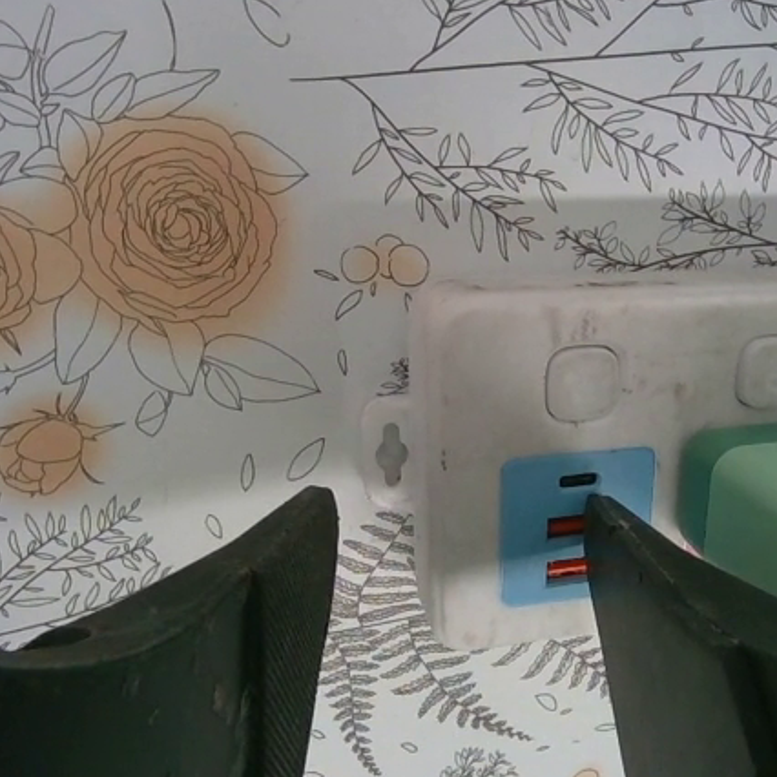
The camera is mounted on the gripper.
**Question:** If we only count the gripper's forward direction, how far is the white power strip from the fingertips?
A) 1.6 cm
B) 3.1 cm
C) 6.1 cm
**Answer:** A) 1.6 cm

